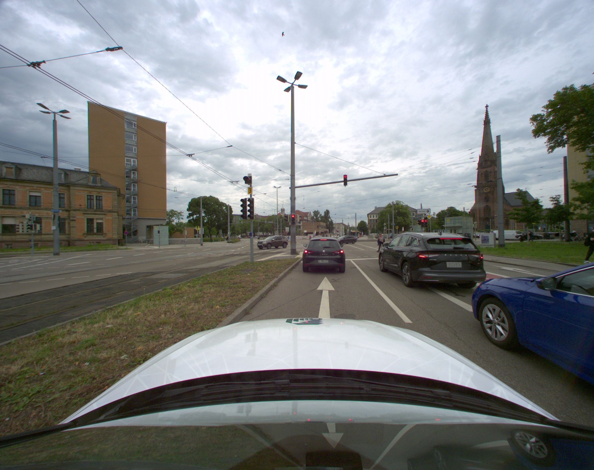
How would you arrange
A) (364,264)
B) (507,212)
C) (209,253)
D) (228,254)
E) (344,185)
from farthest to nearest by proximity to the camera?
(507,212), (209,253), (228,254), (344,185), (364,264)

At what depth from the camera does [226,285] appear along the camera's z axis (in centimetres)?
641

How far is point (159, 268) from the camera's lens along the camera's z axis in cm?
1111

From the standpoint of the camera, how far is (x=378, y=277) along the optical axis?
7896 mm

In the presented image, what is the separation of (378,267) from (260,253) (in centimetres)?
1274

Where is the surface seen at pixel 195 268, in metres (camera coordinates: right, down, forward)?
(-5.29, 1.69, 11.08)

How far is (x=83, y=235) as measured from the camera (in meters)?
38.6

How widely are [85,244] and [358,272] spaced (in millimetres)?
49804

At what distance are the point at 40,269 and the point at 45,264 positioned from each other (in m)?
3.65

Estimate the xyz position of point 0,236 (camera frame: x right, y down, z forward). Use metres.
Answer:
(-45.30, 0.40, 33.43)

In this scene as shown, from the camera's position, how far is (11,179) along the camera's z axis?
112ft

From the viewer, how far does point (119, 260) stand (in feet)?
54.5

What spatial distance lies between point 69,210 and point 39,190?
189 inches

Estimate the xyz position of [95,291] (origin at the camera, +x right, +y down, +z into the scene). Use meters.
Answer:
(-6.04, 1.66, 6.53)

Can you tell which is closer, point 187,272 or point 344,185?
point 187,272

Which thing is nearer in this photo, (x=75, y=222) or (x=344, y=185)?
(x=344, y=185)

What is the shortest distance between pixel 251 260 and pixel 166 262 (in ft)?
18.1

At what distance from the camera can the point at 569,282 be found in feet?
7.39

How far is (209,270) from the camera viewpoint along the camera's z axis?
10.4 m

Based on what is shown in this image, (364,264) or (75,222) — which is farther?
(75,222)

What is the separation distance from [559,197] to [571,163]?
14.6m

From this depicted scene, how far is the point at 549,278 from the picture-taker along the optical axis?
2.36 meters

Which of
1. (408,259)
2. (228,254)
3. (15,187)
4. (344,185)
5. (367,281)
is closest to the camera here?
(408,259)
